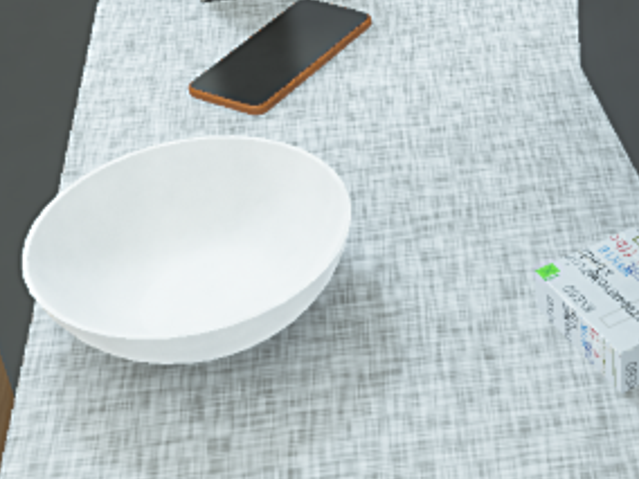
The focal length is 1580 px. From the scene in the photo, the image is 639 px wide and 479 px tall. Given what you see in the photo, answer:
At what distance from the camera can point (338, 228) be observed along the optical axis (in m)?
0.951

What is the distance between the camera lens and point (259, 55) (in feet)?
3.898

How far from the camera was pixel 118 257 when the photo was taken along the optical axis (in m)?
1.003

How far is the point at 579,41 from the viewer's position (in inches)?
44.07

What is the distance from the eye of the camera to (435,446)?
85.8cm

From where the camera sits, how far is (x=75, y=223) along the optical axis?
3.257 feet

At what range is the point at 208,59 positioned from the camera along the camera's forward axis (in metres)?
1.209

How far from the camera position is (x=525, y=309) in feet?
3.065
